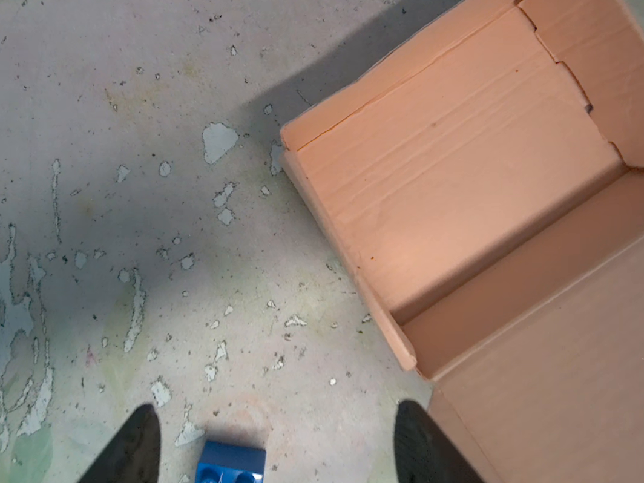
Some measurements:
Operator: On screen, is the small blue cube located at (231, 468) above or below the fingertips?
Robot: below
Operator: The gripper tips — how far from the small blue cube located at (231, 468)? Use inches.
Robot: 4.9 in
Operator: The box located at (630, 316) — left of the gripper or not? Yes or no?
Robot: no
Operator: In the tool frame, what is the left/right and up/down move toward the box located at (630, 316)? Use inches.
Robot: right: 5.4 in, down: 0.9 in
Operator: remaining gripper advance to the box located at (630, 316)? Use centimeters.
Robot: 5.5 cm
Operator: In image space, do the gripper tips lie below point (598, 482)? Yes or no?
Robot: no
